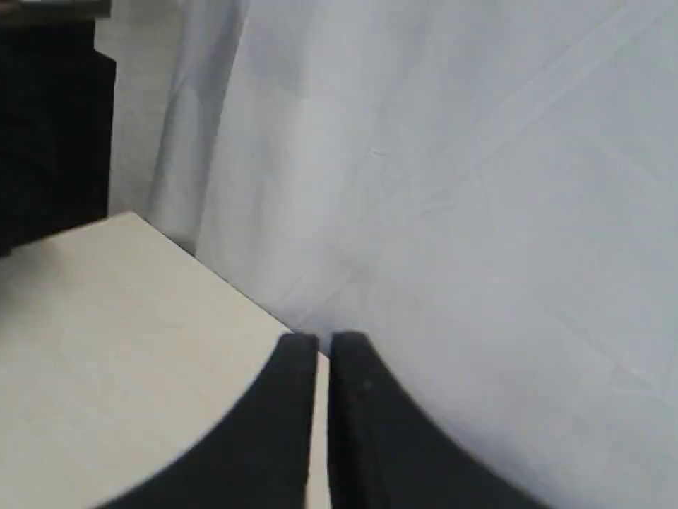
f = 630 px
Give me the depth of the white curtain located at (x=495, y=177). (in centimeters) 56.9 cm
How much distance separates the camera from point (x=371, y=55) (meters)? 0.592 m
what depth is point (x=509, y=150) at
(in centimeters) 55.5 cm
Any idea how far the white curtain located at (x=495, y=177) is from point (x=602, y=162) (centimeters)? 8.9 cm
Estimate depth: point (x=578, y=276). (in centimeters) 56.3 cm
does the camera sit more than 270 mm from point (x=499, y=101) Yep
